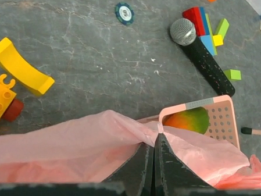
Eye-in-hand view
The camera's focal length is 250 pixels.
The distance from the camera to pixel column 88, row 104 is 0.395 m.
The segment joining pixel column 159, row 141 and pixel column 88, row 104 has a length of 0.281 m.
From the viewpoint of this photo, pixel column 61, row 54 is 0.379 m away.
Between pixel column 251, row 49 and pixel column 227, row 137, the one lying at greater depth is pixel column 251, row 49.
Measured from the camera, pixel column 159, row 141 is 0.125 m away.
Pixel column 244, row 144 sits 0.662 m from the camera.
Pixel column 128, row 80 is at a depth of 0.447 m.
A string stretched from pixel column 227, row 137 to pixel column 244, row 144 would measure 0.199 m.
